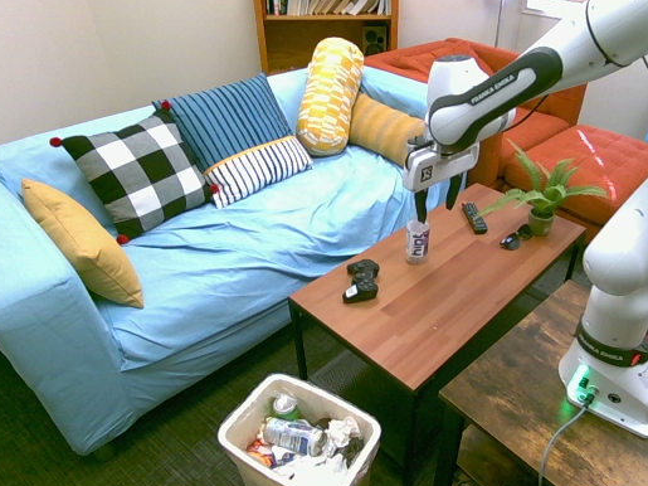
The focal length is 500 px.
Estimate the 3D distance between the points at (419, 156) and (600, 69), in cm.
37.2
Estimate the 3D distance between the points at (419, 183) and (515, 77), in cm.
31.8
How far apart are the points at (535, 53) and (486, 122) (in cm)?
12.8
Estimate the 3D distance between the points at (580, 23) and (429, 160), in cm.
38.1
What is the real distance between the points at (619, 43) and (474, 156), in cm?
44.7
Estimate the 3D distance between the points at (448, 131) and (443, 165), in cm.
19.7
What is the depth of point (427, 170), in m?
1.011
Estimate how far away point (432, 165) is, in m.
1.015
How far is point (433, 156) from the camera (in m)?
1.000
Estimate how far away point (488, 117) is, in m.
0.797
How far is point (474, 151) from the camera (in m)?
1.083
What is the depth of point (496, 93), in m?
0.774
